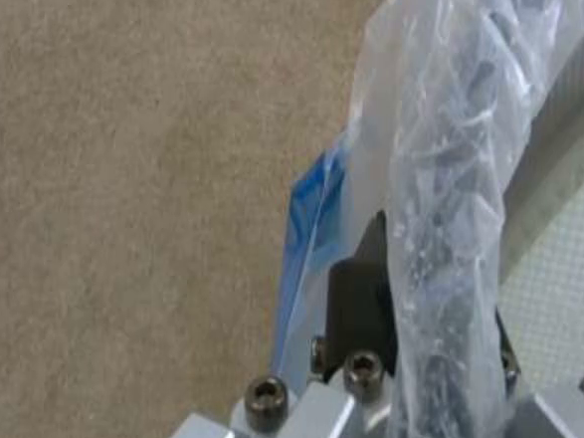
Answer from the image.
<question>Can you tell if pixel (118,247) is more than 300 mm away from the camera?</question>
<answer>yes</answer>
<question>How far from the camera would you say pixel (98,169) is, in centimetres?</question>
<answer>44.4 cm</answer>
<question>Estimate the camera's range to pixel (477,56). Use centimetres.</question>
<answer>10.0 cm</answer>
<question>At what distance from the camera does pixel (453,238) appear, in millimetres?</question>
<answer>95 mm</answer>
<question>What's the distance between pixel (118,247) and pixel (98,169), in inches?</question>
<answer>2.2 in</answer>
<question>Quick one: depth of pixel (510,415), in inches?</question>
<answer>3.5 in</answer>
